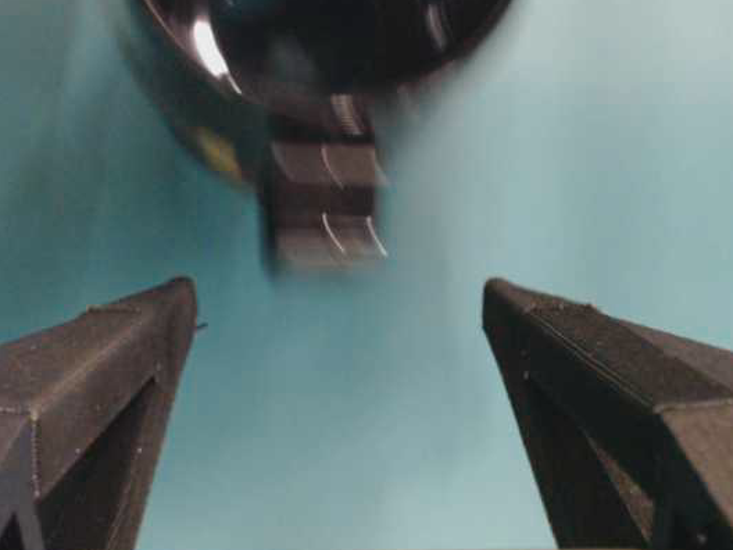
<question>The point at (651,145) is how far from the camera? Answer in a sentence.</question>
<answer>Its depth is about 226 millimetres.</answer>
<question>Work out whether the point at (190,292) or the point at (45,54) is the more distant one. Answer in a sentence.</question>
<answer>The point at (45,54) is farther.</answer>
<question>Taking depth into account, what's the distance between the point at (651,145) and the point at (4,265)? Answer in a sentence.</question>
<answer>It's about 159 millimetres.</answer>
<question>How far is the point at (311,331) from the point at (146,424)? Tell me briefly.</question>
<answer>roughly 70 millimetres</answer>
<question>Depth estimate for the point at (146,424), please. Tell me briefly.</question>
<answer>About 136 millimetres from the camera.</answer>
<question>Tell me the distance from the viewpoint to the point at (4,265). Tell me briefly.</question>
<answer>191 millimetres from the camera.</answer>
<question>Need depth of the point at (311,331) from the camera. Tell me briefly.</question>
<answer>Looks like 201 millimetres.</answer>
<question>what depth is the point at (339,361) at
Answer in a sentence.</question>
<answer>Its depth is about 201 millimetres.</answer>
